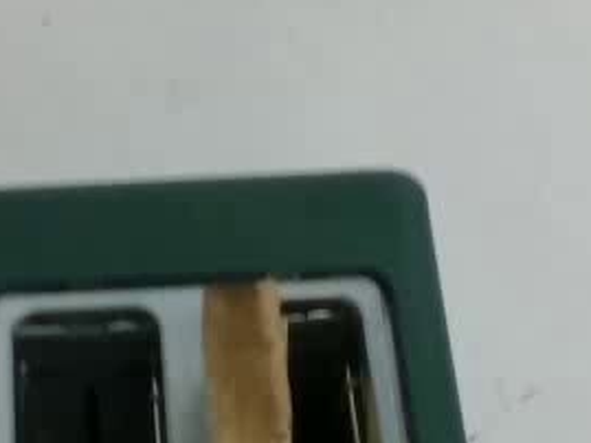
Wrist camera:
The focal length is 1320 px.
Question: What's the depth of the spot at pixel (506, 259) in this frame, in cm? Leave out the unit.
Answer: 53.0

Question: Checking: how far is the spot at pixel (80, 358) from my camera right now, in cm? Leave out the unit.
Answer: 33.6

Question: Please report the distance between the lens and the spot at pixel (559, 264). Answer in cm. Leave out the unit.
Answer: 53.1

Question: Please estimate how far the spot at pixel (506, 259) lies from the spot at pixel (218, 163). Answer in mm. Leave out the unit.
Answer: 120

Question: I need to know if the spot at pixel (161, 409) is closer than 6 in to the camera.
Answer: No.

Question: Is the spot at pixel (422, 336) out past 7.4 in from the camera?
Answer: Yes.

